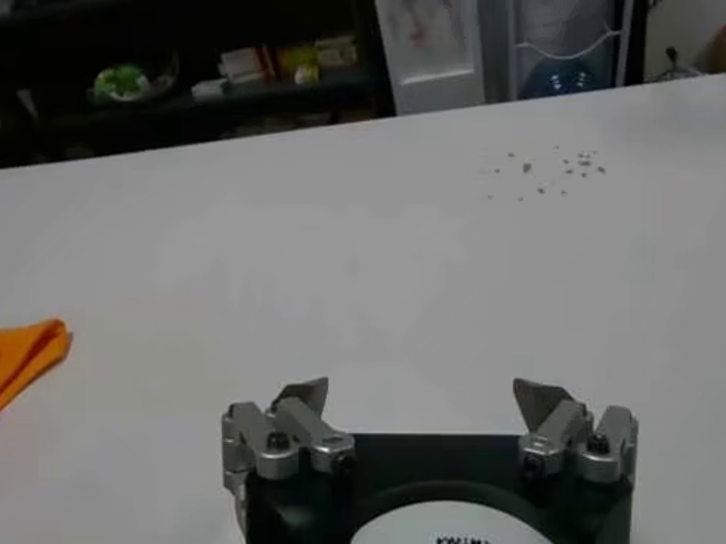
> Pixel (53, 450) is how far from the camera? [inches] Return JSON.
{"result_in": 14.5}
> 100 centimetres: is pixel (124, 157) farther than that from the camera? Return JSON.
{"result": false}
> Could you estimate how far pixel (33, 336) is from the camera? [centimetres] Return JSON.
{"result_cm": 45.4}
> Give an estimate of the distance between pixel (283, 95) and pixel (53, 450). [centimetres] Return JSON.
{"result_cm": 158.5}
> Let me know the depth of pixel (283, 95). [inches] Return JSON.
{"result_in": 69.3}
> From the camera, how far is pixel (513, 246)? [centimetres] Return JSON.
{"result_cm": 40.8}
